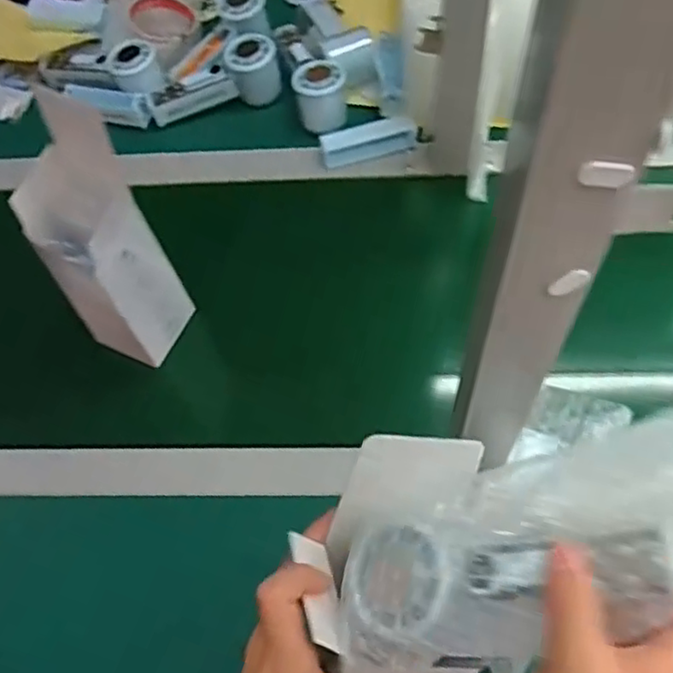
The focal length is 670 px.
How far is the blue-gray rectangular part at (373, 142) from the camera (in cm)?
70.9
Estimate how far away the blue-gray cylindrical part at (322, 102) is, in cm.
72.8
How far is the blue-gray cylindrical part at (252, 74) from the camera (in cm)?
76.6
